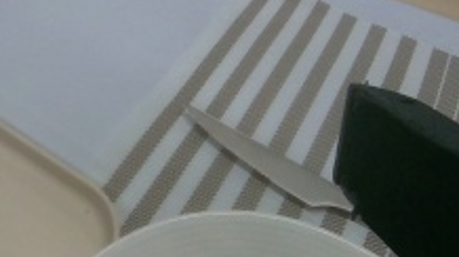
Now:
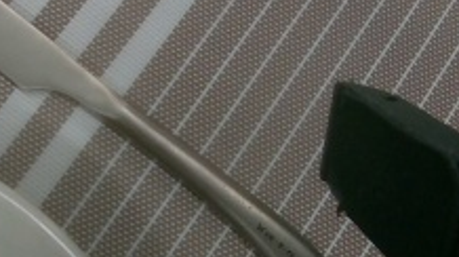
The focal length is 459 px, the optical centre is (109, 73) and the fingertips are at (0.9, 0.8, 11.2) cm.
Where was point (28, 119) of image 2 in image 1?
[317, 228]
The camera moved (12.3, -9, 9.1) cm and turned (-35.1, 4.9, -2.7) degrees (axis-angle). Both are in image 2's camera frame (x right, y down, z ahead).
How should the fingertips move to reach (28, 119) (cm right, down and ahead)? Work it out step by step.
In image 1: (317, 228)
Lens distortion: small
With the camera's turn undone = (317, 228) rotated by (35.1, -4.9, 2.7) degrees = (267, -54)
Disparity in x = 267 - 28 = 239 px
Pixels from centre = 267 - 109 = 158 px
Depth = (focal length · move right - pixels from centre · move ahead) / disparity = (459 · 12.3 - 158 · 9.1) / 239 = (5645.7 - 1437.8) / 239 = 4207.9 / 239 = 17.6 cm
Right of the camera = (x - centre x) · depth / focal length = (28 - 109) · 17.6 / 459 = -3.1 cm
Down from the camera = (y - centre y) · depth / focal length = (119 - 73) · 17.6 / 459 = 1.8 cm
Offset = (right, down, depth) - fingertips = (-3.1, 1.8, 17.6) - (0.9, 0.8, 11.2) = (-4.0, 1.0, 6.4) cm
If I closed now, would that point be between the fingertips? no
